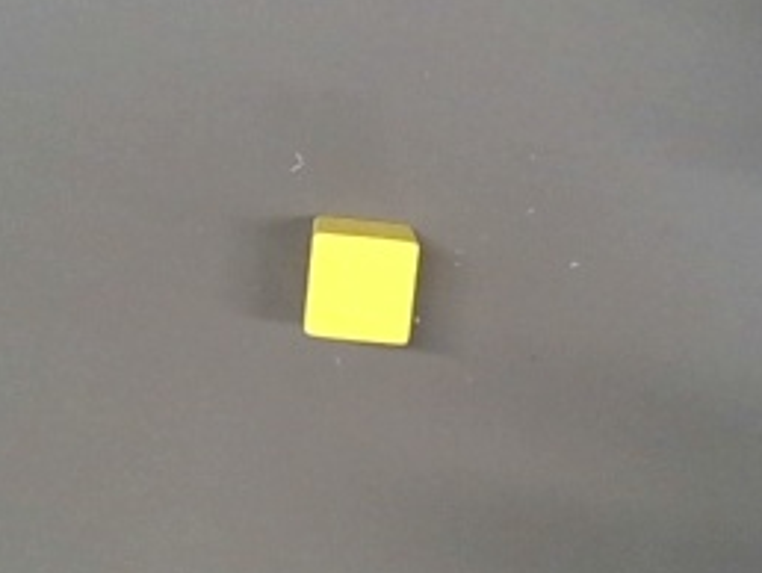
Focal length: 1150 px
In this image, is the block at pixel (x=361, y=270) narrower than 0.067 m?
yes
